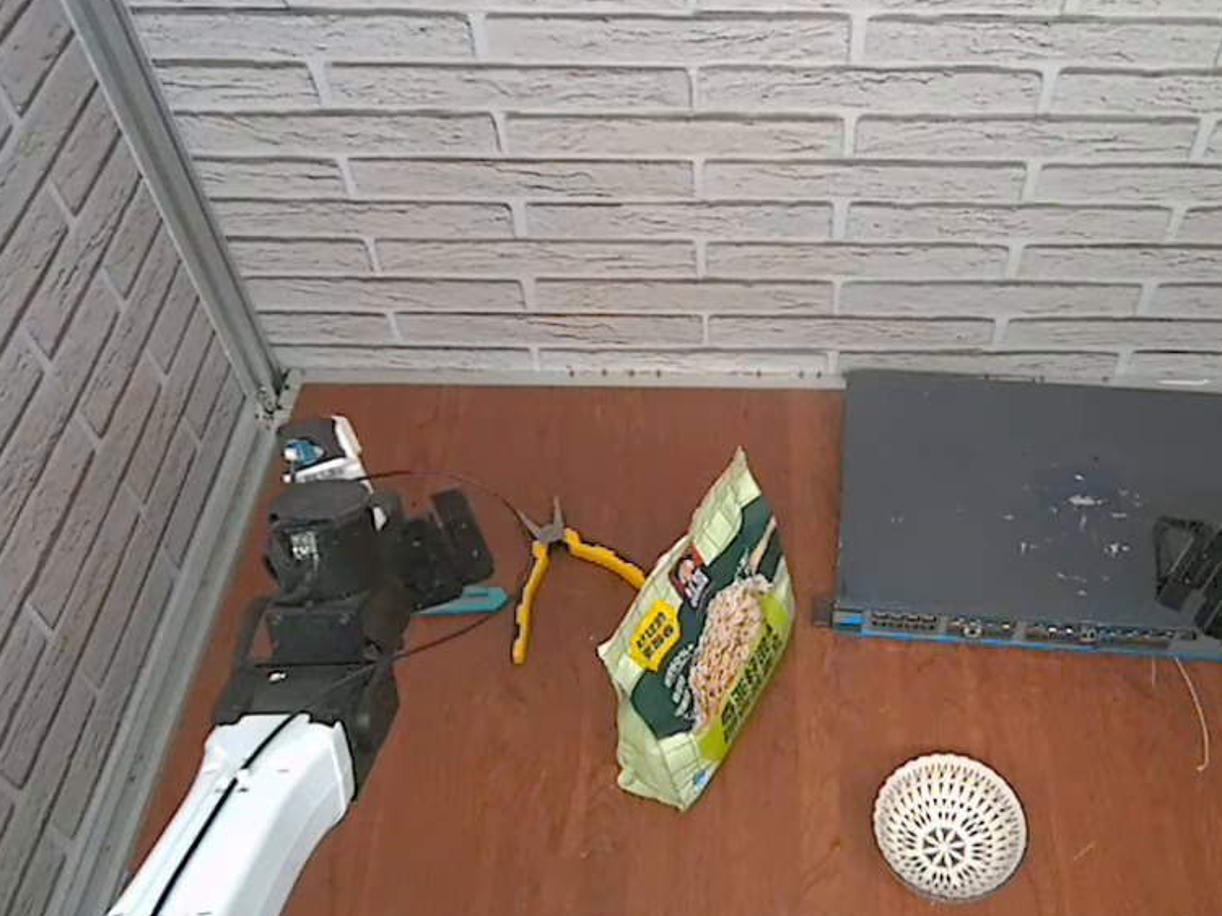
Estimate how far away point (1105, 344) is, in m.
1.239
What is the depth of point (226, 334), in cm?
118.2
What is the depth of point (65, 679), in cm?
92.9
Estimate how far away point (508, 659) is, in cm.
100.7
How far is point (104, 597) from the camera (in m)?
0.986
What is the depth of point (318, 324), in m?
1.223
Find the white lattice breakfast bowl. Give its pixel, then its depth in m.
(949, 827), 0.915 m
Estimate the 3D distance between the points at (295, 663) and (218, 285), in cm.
62.4
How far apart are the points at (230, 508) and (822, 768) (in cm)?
65.9
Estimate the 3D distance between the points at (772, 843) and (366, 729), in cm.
40.1
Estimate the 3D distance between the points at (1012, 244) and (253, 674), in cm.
79.6
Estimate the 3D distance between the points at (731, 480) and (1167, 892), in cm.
46.0
